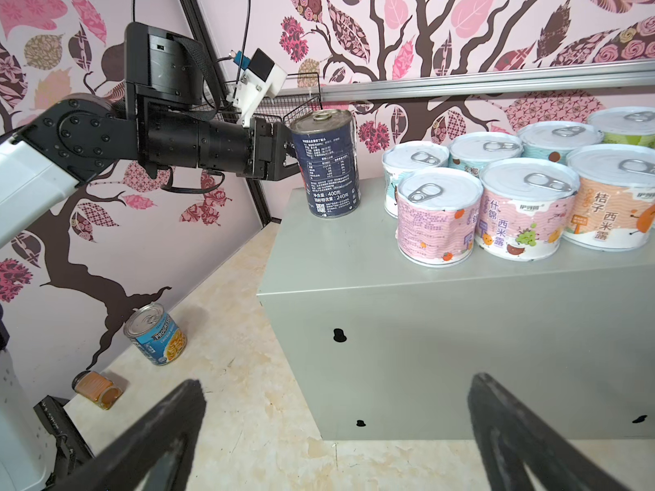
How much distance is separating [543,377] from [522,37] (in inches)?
19.21

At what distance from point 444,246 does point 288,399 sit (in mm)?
456

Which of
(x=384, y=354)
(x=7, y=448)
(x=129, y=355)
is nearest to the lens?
(x=384, y=354)

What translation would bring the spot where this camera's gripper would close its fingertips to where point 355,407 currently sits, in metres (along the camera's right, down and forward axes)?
(0.038, 0.173, 0.311)

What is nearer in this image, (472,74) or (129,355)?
(472,74)

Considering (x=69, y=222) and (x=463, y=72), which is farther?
(x=69, y=222)

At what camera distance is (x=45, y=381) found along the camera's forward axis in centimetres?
66.6

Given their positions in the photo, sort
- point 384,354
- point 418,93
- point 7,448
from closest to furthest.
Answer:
1. point 384,354
2. point 7,448
3. point 418,93

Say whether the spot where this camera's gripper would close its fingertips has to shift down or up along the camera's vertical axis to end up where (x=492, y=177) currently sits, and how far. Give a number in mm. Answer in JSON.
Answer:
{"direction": "up", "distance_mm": 106}

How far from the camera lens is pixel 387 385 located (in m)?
0.36

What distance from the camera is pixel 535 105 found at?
48.3 centimetres

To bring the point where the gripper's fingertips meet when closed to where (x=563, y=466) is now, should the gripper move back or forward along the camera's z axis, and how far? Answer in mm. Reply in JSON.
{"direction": "back", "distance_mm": 37}

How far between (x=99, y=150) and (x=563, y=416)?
0.64m

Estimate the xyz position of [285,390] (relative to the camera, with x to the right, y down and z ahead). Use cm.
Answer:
(-8.4, 27.1, 56.9)

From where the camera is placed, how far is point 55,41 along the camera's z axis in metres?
0.55

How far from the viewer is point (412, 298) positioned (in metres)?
0.26

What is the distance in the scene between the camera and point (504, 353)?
0.998 ft

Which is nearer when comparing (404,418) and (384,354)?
(384,354)

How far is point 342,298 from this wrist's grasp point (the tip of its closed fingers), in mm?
176

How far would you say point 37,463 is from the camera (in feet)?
1.23

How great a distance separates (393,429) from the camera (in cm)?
44.3

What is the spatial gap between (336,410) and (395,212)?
28.8 centimetres

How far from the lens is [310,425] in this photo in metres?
0.51

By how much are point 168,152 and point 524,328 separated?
0.41 meters

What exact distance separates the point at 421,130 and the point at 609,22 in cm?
31.7

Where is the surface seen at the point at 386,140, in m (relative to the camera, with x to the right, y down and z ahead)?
(0.148, -0.249, 0.678)

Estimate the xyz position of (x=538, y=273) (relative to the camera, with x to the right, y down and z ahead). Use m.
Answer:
(0.183, 0.022, 0.235)
